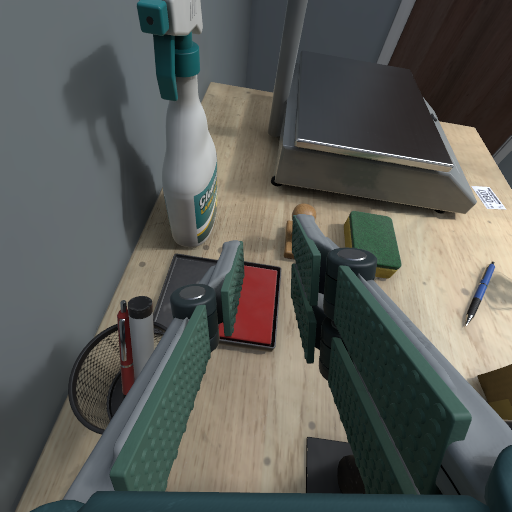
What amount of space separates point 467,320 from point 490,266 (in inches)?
4.57

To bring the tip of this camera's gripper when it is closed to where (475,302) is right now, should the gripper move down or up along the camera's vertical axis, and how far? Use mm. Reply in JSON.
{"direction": "down", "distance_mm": 53}

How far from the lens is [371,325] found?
0.268 feet

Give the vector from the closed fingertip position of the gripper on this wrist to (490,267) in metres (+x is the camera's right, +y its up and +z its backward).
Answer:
(0.344, -0.007, -0.255)

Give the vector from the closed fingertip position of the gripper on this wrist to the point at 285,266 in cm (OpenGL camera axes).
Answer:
(3.4, -0.4, -22.7)

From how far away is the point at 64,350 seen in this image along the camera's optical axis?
0.274m

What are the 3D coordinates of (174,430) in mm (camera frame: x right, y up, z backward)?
(-24, -52, -86)

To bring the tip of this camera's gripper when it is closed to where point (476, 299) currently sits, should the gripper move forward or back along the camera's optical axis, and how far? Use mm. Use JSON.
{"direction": "forward", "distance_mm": 220}

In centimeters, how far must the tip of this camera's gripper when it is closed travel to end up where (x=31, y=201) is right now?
17.7

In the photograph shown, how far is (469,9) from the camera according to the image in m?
1.157

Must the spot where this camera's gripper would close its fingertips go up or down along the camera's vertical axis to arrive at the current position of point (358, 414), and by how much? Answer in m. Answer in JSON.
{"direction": "down", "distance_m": 0.042}

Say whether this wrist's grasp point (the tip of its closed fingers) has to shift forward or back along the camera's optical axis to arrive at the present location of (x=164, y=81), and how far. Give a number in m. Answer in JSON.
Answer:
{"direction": "forward", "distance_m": 0.052}

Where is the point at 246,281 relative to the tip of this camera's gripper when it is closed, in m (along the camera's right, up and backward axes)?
(-0.019, -0.022, -0.190)

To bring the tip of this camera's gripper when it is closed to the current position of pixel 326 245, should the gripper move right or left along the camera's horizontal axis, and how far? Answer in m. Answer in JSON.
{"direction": "right", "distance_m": 0.025}

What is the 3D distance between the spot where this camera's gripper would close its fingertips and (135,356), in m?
0.136

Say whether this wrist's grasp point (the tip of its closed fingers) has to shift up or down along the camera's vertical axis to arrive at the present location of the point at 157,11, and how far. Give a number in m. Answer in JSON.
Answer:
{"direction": "up", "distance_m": 0.165}

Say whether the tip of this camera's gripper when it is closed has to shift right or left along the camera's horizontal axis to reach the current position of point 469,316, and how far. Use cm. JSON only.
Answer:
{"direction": "right", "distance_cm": 27.4}

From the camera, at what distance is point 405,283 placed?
408 millimetres
